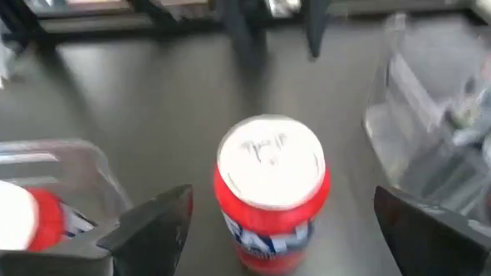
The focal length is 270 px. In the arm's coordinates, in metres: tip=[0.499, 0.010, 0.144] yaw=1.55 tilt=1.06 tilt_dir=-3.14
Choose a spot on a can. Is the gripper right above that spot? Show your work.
Can: at (271, 195)
Where the gripper would land: (283, 219)
Gap right in the image ≈ -0.005 m
Gap up in the image ≈ 0.008 m
Image right, in the arm's axes = (cos(yaw), sin(yaw)) = (cos(1.55), sin(1.55)) = (0.021, 1.000)
Image up, in the arm's axes = (-sin(yaw), cos(yaw)) = (-1.000, 0.021)
Move = gap right × image right + gap up × image up = -0.005 × (0.021, 1.000) + 0.008 × (-1.000, 0.021) = (-0.008, -0.005) m
Target = tip + move = (0.499, 0.010) + (-0.008, -0.005) = (0.491, 0.005) m
Distance to move = √((-0.008)² + (-0.005)²) = 0.009 m
Lined up (within 0.02 m)? 0.009 < 0.02, so yes
